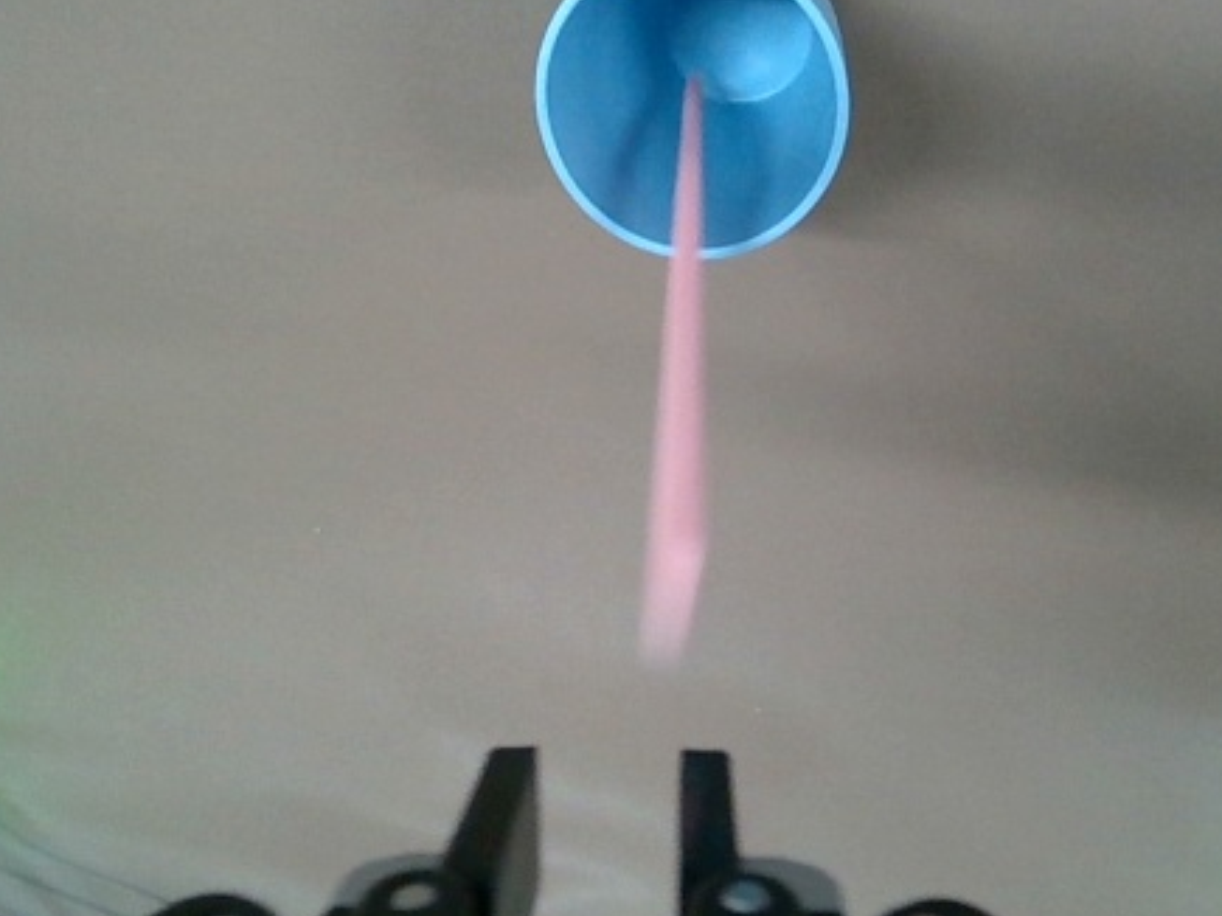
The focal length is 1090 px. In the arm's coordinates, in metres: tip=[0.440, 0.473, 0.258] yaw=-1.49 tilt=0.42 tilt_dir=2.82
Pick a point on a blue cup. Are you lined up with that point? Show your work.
Blue cup: at (726, 9)
Going straight down, the gripper lands at: (772, 236)
Offset right in the picture ≈ -0.017 m
Offset up in the picture ≈ 0.078 m
Picture right, in the arm's axes = (cos(yaw), sin(yaw)) = (cos(-1.49), sin(-1.49)) = (0.081, -0.997)
Picture up, in the arm's axes = (-sin(yaw), cos(yaw)) = (0.997, 0.081)
Move = offset right × picture right + offset up × picture up = -0.017 × (0.081, -0.997) + 0.078 × (0.997, 0.081) = (0.076, 0.023) m
New position = tip + move = (0.440, 0.473) + (0.076, 0.023) = (0.516, 0.496) m
Length of the move = √(0.076² + 0.023²) = 0.079 m
Lined up (within 0.02 m)? 0.079 ≥ 0.02, so no
